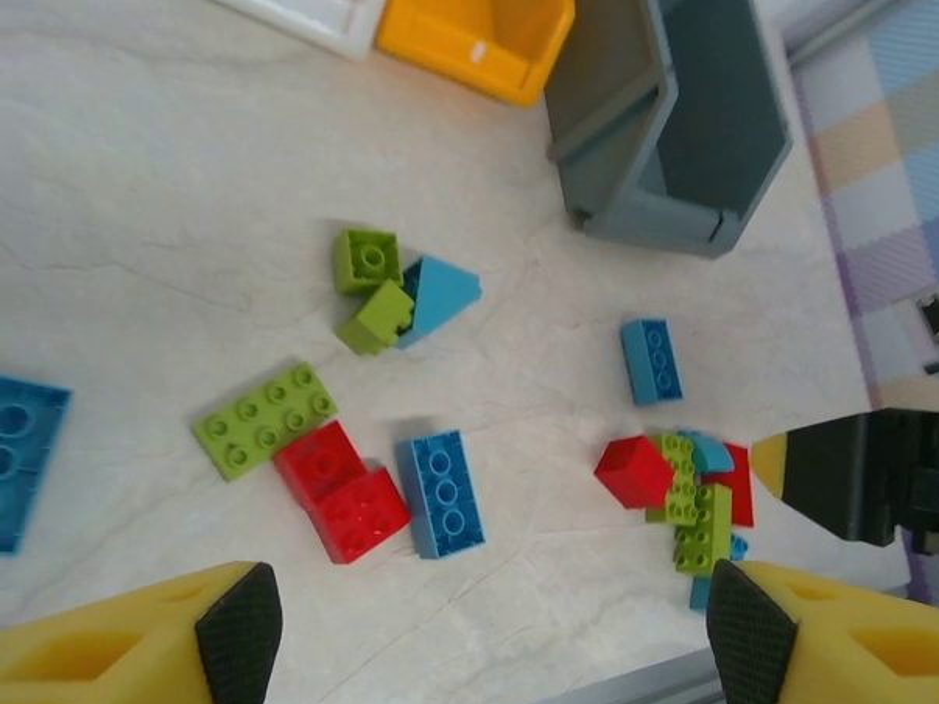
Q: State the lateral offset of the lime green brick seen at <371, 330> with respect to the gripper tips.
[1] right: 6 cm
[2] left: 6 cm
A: 2
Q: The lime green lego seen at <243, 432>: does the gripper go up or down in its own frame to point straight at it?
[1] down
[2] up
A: 1
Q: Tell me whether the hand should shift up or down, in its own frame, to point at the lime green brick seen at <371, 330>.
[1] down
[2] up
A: 1
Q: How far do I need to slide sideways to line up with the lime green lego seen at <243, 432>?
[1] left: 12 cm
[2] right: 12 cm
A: 1
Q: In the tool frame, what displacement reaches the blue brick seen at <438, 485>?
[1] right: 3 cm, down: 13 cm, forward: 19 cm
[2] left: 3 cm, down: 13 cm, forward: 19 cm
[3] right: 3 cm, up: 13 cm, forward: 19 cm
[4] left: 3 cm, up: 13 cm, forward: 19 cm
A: 2
